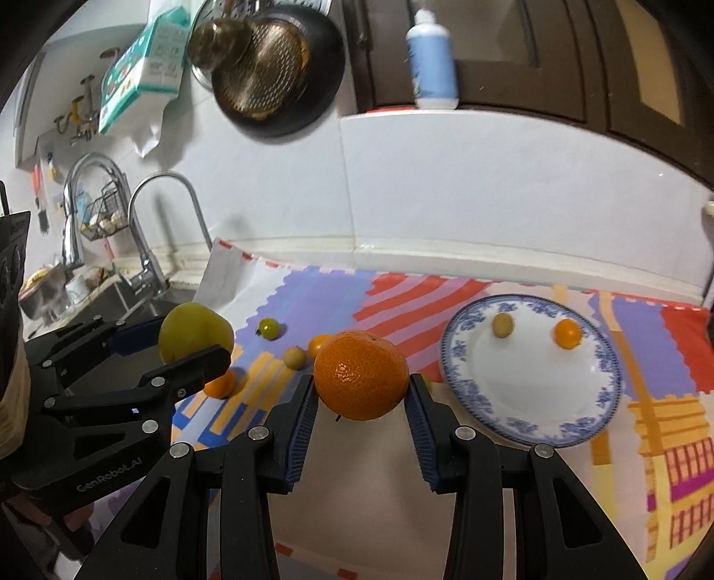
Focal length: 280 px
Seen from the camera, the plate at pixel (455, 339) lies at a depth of 28 cm.
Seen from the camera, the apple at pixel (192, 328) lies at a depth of 12 cm.
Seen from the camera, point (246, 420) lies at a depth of 24 cm.
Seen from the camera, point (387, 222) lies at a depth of 39 cm.
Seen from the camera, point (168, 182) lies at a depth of 46 cm.
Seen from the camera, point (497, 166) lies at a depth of 29 cm.
